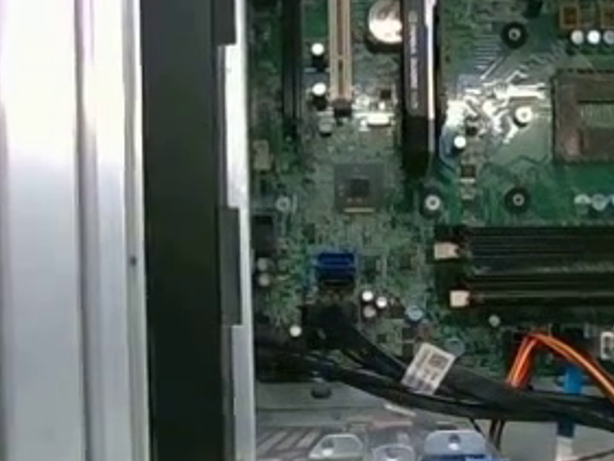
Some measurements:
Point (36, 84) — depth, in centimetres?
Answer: 43.4 centimetres
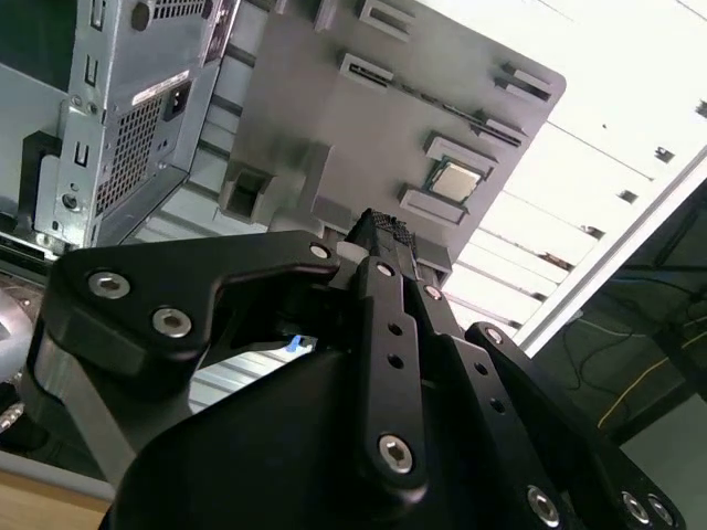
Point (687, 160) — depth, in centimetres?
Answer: 35.3 centimetres
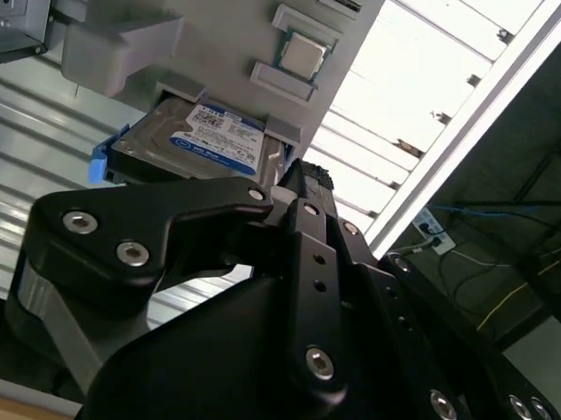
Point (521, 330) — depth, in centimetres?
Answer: 162.3 centimetres
